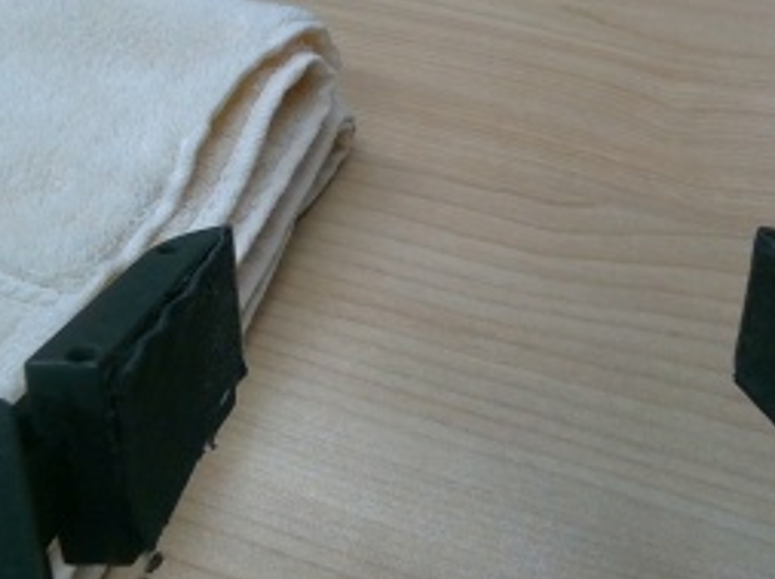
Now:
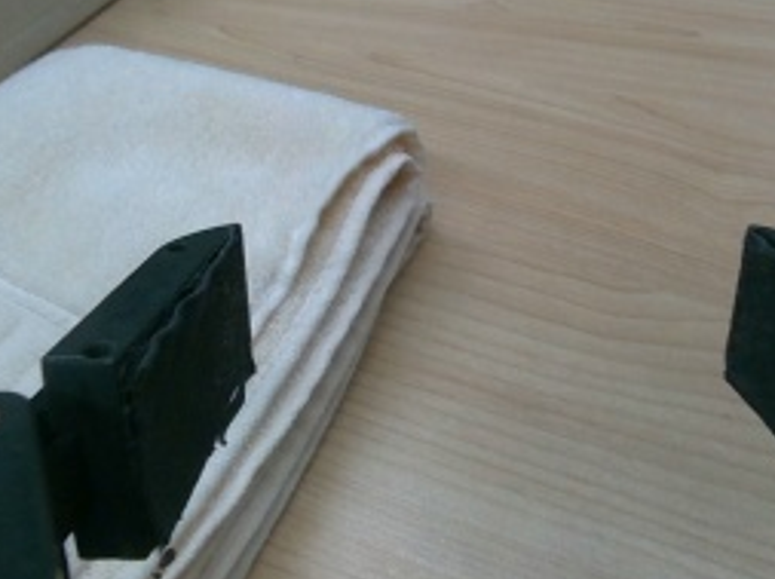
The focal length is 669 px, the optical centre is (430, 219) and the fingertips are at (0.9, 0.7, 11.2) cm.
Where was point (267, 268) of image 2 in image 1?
[151, 180]
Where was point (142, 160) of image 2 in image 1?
[13, 69]
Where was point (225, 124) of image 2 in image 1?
[111, 27]
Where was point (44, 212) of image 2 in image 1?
out of view
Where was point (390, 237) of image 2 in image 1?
[299, 148]
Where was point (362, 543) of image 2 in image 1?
[268, 485]
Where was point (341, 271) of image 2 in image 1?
[239, 183]
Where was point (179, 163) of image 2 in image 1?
[56, 72]
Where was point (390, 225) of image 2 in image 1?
[299, 135]
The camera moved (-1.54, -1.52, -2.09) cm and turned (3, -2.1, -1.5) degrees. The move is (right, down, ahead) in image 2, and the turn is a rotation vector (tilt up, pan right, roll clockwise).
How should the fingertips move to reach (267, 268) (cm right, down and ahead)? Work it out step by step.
Match in image 1: (151, 180)
Lens distortion: small
Corrected for the turn = (151, 180) rotated by (-3, 2.1, 1.5) degrees = (181, 209)
Parallax in x = 181 − 267 = -86 px
Pixels from centre = 181 − 430 = -249 px
Depth = (focal length × move right − pixels from centre × move ahead) / parallax = (669 × (-1.54) − (-249) × (-2.09)) / (-86) = (-1030.26 − 520.41) / (-86) = -1550.67 / (-86) = 18.0 cm
Right of the camera = (x − centre x) × depth / focal length = (267 − 430) × 18.0 / 669 = -4.4 cm
Down from the camera = (y − centre y) × depth / focal length = (268 − 219) × 18.0 / 669 = 1.3 cm
From the fingertips = (right, down, depth) − fingertips = (-4.4, 1.3, 18.0) − (0.9, 0.7, 11.2) = (-5.3, 0.6, 6.8) cm
Is that point where the fingertips would close? no
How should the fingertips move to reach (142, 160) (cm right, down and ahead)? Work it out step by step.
Match in image 1: (13, 69)
Lens distortion: small
Corrected for the turn = (13, 69) rotated by (-3, 2.1, 1.5) degrees = (54, 98)
Parallax in x = 54 − 142 = -88 px
Pixels from centre = 54 − 430 = -376 px
Depth = (focal length × move right − pixels from centre × move ahead) / parallax = (669 × (-1.54) − (-376) × (-2.09)) / (-88) = (-1030.26 − 785.84) / (-88) = -1816.1 / (-88) = 20.6 cm
Right of the camera = (x − centre x) × depth / focal length = (142 − 430) × 20.6 / 669 = -8.9 cm
Down from the camera = (y − centre y) × depth / focal length = (160 − 219) × 20.6 / 669 = -1.8 cm
From the fingertips = (right, down, depth) − fingertips = (-8.9, -1.8, 20.6) − (0.9, 0.7, 11.2) = (-9.8, -2.5, 9.4) cm
Is that point where the fingertips would close? no
